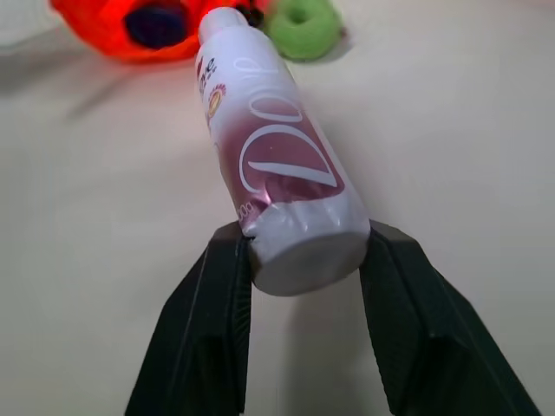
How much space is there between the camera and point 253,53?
13.0 cm

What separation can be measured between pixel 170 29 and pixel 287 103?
0.162 metres

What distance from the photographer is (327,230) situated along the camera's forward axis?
7.5cm

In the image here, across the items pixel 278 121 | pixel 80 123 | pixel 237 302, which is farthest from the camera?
pixel 80 123

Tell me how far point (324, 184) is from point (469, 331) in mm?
42

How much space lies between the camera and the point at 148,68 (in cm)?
23.2

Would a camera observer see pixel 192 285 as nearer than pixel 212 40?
Yes

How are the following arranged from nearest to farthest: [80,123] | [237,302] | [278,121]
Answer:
[237,302], [278,121], [80,123]

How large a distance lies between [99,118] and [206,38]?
0.094 metres

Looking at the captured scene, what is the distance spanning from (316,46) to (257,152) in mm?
165

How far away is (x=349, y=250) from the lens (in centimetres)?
8.1

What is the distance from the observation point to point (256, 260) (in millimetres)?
78

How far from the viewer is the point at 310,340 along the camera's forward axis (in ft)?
0.326

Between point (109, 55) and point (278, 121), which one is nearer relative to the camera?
point (278, 121)

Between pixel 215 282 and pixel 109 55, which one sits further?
pixel 109 55

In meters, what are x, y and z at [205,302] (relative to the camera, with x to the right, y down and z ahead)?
(-0.013, 0.018, 0.063)

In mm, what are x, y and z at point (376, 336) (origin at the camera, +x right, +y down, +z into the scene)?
(23, 29, 77)

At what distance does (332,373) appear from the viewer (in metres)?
0.092

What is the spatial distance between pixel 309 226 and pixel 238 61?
79 mm

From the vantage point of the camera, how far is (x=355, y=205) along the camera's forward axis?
0.269ft

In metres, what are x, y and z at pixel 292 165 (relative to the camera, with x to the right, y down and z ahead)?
(0.005, -0.010, 0.085)

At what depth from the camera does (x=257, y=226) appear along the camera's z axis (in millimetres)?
79

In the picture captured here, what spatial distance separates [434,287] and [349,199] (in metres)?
0.027
